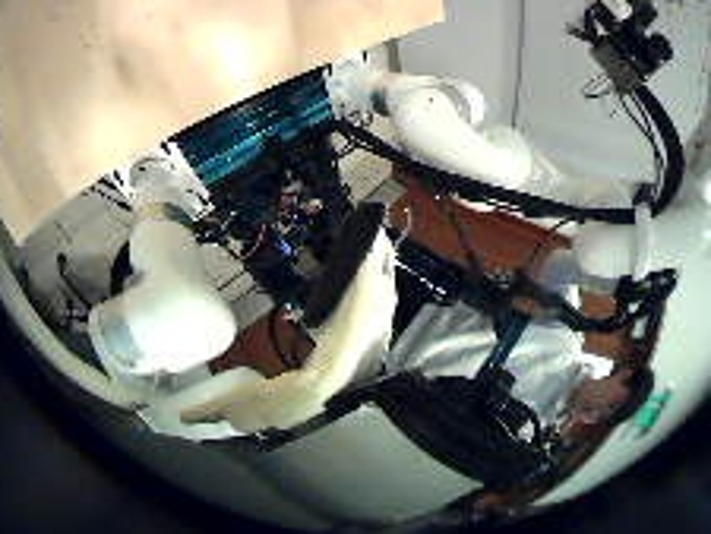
A string stretched from the point at (475, 229) to the point at (235, 7) would measure 1630 mm.
The point at (406, 102) sits 253 mm from the camera.
The camera depth at the point at (475, 229) is 1497 mm.
The point at (200, 267) lies at roughly 279 mm from the camera.
Along the optical axis, the point at (488, 96) is offset behind the point at (475, 58) by 145 mm.
From the viewpoint of this photo, the point at (235, 7) is 183 mm away.
